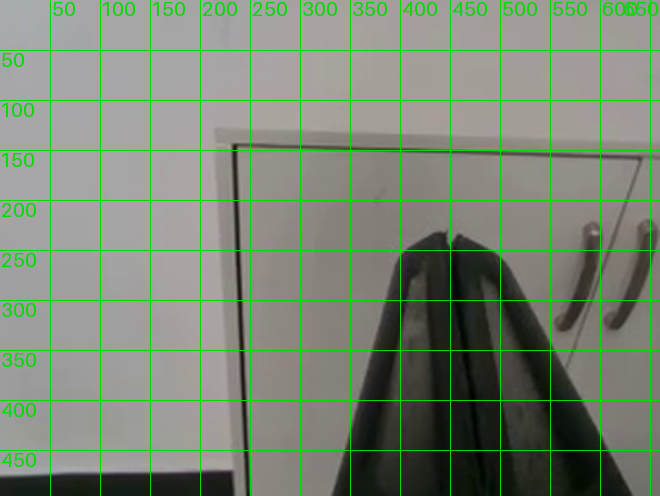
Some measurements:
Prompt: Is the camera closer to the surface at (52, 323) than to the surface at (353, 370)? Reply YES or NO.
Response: NO

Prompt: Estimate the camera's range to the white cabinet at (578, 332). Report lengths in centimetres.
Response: The camera is 57.2 centimetres from the white cabinet at (578, 332).

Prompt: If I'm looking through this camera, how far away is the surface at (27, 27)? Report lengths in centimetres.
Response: It's about 72.0 centimetres away.

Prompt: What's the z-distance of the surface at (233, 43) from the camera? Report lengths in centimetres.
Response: Somewhere near 53.9 centimetres.

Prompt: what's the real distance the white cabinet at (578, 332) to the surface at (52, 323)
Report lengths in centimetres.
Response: approx 62.4 centimetres

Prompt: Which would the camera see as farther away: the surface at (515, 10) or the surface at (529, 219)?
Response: The surface at (515, 10), by depth.

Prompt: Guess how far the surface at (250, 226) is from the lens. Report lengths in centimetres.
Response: Somewhere near 47.3 centimetres.

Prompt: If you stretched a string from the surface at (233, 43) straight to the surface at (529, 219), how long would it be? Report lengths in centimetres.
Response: Somewhere around 23.3 centimetres.

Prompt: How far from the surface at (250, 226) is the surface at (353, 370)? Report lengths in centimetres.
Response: My estimate is 15.4 centimetres.

